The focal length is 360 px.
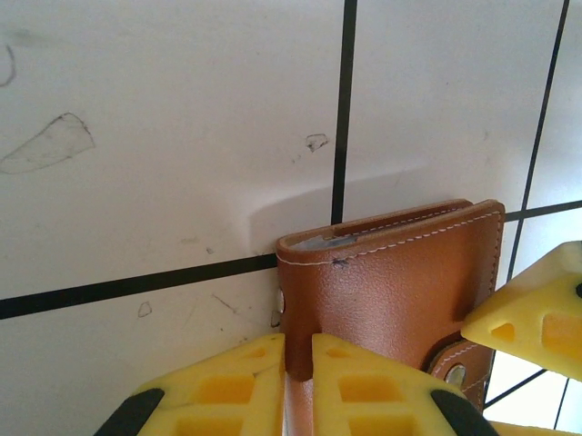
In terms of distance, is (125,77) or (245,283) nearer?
(125,77)

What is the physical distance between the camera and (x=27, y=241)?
6.5 centimetres

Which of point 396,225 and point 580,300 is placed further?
point 396,225

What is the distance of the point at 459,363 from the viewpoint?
0.372ft

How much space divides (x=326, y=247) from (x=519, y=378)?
0.584 ft

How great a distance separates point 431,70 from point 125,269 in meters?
0.098

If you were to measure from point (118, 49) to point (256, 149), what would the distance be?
33 mm

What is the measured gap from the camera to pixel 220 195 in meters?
0.082

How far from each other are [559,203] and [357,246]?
138 mm

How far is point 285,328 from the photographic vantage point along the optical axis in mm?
91

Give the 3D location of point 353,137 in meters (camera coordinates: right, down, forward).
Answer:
(0.017, -0.022, 0.097)

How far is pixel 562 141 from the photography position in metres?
0.154

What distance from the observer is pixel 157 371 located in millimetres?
84

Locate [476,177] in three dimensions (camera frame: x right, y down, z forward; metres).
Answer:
(0.067, -0.015, 0.129)

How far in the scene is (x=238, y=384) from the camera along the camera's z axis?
0.071 metres

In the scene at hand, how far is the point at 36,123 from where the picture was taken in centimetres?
6.1

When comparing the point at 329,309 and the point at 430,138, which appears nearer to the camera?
the point at 329,309

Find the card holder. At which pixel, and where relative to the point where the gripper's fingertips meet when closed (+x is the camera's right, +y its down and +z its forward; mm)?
(391, 291), offset (26, -15, 1)
